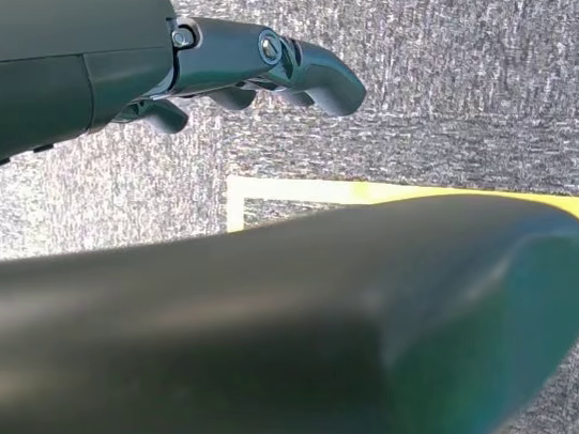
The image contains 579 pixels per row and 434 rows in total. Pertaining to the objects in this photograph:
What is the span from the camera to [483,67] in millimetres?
374

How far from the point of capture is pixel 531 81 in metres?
0.36

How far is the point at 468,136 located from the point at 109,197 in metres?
0.39

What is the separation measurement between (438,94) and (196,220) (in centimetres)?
26.1

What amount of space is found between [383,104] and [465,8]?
9.1 centimetres

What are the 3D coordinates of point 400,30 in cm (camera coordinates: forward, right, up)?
(39.4, 9.0, 15.4)

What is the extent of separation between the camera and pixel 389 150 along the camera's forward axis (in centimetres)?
40.6

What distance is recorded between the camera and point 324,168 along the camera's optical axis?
0.43 meters

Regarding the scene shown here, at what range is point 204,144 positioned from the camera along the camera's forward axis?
18.73 inches

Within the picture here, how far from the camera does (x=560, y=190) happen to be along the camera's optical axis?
1.189 ft

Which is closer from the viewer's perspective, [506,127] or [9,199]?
[506,127]

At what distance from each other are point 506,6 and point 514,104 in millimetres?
72

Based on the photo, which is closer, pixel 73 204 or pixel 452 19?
pixel 452 19

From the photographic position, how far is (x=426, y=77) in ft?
1.28

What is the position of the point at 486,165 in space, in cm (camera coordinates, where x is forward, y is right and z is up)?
(37.9, 15.2, 4.0)

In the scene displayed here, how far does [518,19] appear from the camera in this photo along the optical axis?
36.3cm

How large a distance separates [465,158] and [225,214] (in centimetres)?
22.7

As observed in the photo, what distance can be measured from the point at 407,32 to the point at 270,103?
132 millimetres

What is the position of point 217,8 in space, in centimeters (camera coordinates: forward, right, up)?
(45.7, -7.2, 20.9)

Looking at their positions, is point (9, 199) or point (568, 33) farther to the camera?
point (9, 199)

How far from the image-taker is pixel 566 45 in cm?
35.3
